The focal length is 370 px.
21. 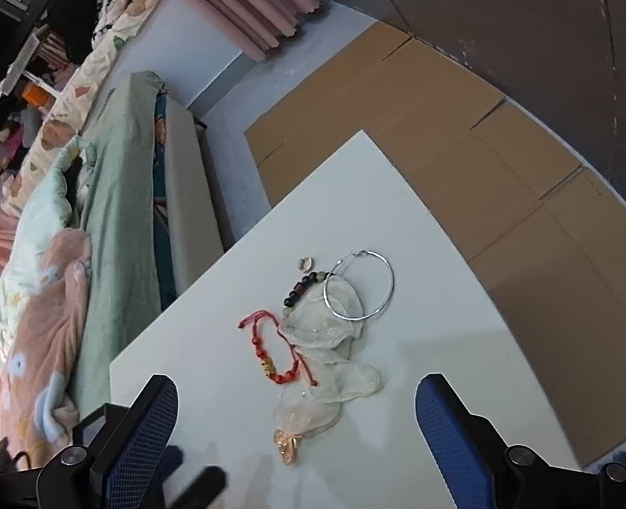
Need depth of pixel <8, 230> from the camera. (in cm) 153.7 centimeters
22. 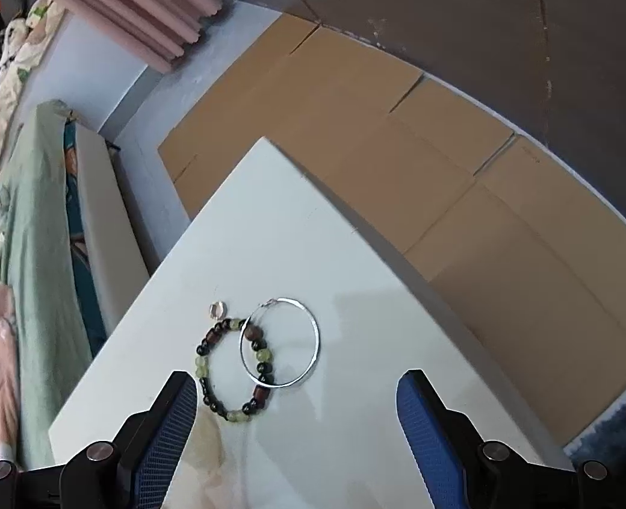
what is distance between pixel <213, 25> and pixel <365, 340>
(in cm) 162.7 centimeters
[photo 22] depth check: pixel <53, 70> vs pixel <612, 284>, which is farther Pixel <53, 70>
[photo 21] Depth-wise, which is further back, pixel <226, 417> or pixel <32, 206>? Pixel <32, 206>
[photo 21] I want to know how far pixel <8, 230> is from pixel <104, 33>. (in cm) 116.8 centimeters
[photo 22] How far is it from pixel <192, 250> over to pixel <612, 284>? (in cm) 58.4 centimeters
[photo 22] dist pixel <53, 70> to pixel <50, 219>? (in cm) 92.2 centimeters
